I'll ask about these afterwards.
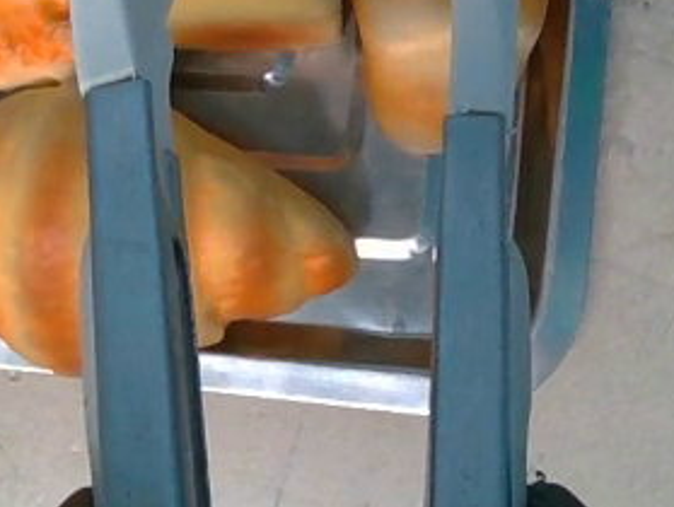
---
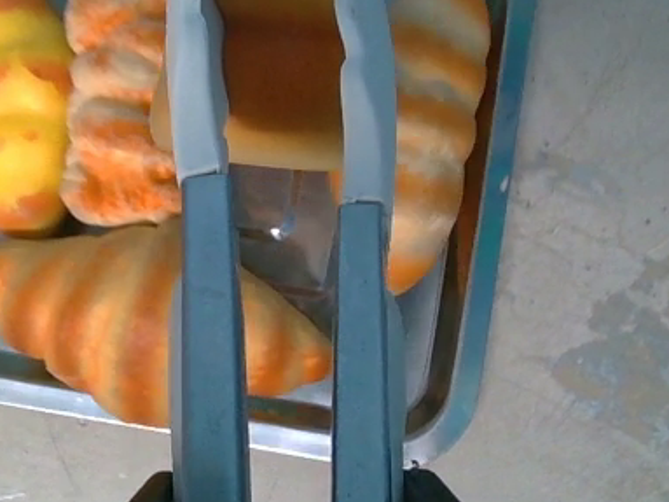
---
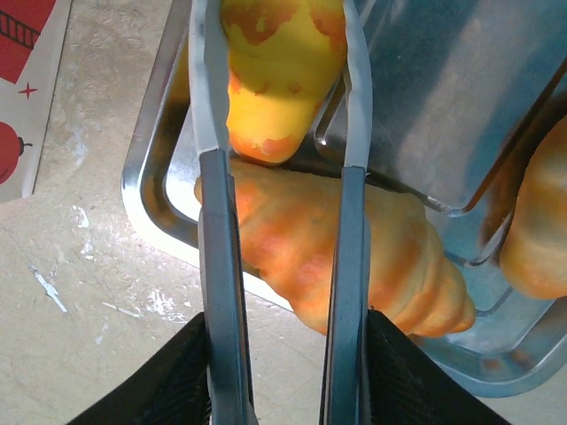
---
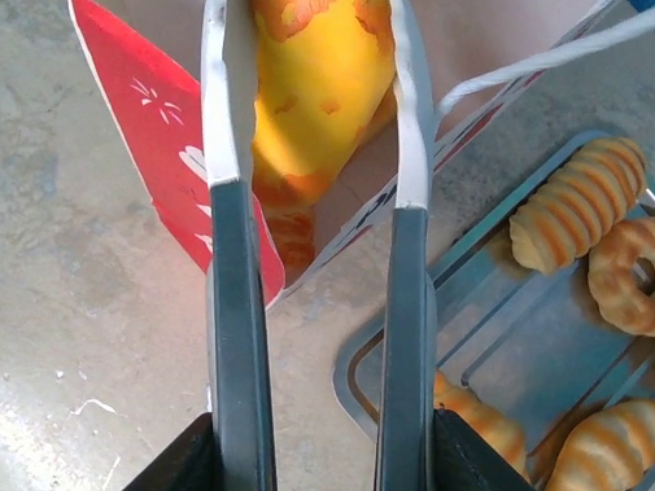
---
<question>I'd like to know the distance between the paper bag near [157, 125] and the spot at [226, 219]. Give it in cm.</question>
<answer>Estimated: 11.4 cm.</answer>
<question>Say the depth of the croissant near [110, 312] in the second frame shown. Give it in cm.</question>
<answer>23.1 cm.</answer>
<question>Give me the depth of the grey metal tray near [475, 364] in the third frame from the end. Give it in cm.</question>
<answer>Approximately 28.5 cm.</answer>
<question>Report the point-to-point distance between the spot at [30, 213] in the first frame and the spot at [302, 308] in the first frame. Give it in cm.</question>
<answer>My estimate is 8.9 cm.</answer>
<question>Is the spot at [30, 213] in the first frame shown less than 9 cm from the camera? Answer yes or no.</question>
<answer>No.</answer>
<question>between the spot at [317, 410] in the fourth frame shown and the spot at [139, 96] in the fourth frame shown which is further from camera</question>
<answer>The spot at [317, 410] in the fourth frame shown is more distant.</answer>
